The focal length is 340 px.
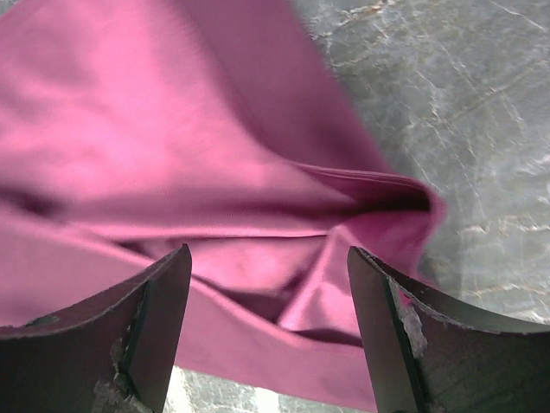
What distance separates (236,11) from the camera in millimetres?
173

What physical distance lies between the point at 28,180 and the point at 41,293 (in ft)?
0.289

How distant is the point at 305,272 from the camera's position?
0.206m

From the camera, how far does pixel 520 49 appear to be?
6.18 inches

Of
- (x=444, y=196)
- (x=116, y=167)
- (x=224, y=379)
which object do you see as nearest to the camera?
(x=444, y=196)

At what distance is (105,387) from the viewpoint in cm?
7.2

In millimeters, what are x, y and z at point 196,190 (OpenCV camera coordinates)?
(-47, -9, 205)

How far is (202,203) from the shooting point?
0.677 ft

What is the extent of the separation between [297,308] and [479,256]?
0.111m

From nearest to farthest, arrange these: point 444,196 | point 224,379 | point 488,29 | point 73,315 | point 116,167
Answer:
point 73,315 < point 488,29 < point 444,196 < point 116,167 < point 224,379

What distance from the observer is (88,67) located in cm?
19.6

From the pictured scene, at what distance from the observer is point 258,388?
260 millimetres

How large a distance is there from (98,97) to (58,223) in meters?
0.092

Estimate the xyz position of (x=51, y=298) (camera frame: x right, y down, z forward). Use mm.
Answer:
(-168, 69, 251)

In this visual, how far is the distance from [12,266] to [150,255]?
0.113 metres

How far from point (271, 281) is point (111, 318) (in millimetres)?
142

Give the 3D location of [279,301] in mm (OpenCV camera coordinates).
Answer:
(3, 61, 217)

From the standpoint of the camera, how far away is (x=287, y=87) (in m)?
0.180

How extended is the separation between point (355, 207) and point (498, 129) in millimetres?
81

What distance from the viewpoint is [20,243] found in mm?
238

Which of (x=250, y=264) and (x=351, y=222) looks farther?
(x=250, y=264)
